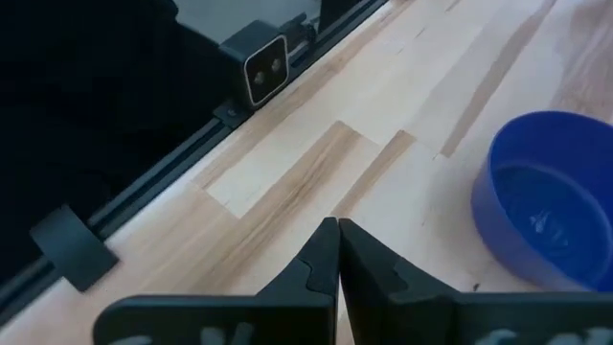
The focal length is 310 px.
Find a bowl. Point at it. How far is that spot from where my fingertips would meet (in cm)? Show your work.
Where the fingertips would meet: pixel (337, 227), depth ≈ 10.9 cm
Bowl: pixel (551, 211), depth ≈ 21.5 cm
Ahead = object depth − fingertip depth = 21.5 − 10.9 = 10.6 cm
Right of the fingertips ≈ 16.0 cm
Down from the fingertips ≈ 0.7 cm
Straight-line distance = √(ahead² + right² + down²) = √(10.6² + 16.0² + 0.7²) = 19.2 cm
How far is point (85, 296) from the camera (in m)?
0.171
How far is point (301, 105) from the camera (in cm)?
25.0
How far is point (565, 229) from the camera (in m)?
0.209
